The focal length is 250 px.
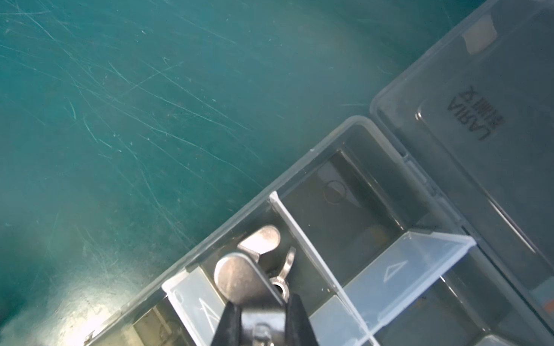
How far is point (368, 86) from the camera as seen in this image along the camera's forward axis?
199 millimetres

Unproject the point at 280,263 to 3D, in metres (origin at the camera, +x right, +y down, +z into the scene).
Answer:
(0.002, 0.056, 0.169)

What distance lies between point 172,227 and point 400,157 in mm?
149

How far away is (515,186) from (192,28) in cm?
22.7

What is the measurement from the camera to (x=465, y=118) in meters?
0.141

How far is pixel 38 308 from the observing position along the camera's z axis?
0.158m

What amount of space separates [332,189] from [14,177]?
23.9 centimetres

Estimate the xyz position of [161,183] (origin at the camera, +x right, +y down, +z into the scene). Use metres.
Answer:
(-0.086, 0.007, 0.178)

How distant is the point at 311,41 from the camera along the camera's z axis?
203mm

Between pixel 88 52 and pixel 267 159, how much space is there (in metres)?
0.169

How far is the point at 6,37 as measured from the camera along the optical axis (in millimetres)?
190

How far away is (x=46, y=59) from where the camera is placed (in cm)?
18.9

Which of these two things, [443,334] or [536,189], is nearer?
[536,189]

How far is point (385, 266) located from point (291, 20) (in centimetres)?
17.9

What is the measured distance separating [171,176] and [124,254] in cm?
6.2

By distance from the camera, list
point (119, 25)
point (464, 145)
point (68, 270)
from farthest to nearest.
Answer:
point (119, 25) > point (68, 270) > point (464, 145)

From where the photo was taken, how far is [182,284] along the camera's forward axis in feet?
0.407

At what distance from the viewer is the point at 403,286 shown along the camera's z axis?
12.5 cm

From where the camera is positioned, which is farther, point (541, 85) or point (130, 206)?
point (130, 206)

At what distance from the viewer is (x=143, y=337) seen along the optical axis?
158 mm

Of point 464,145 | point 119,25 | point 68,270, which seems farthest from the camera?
point 119,25

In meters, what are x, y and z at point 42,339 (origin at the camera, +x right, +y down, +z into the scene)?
(-0.162, 0.108, 0.156)
